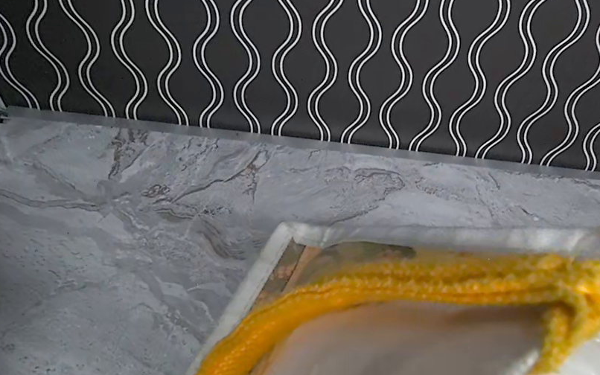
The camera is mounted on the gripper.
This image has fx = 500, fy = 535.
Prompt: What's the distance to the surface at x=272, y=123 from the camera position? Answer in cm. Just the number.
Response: 57.8

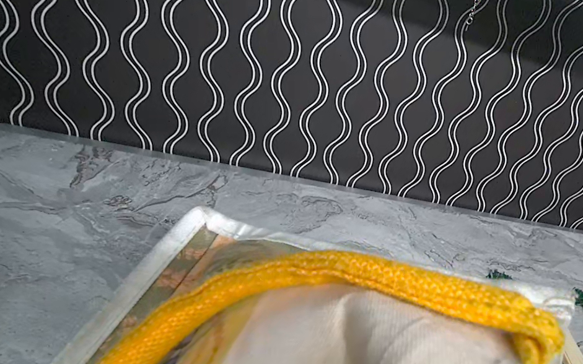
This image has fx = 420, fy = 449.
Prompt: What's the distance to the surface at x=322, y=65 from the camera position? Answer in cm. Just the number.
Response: 51.9

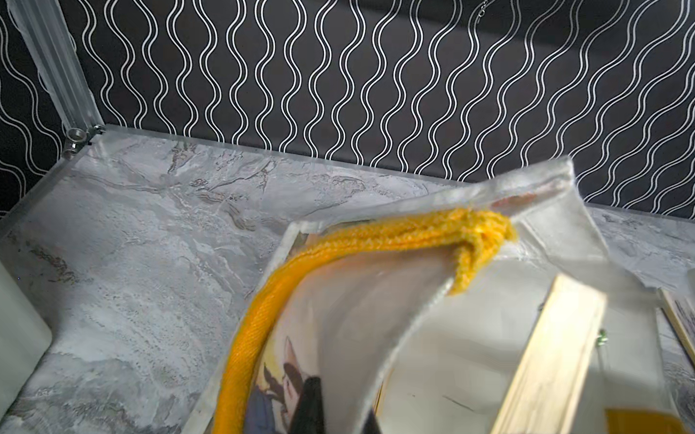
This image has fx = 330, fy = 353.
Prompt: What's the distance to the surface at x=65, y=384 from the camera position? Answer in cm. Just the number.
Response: 27.2

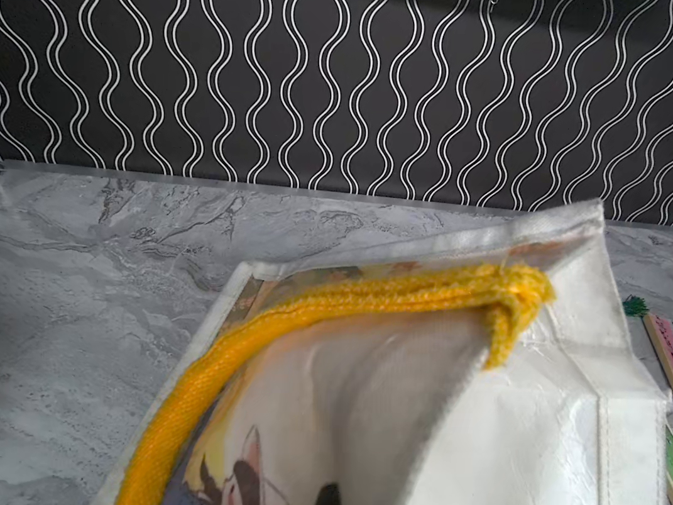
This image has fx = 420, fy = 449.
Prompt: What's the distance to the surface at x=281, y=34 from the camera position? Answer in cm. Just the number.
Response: 45.6

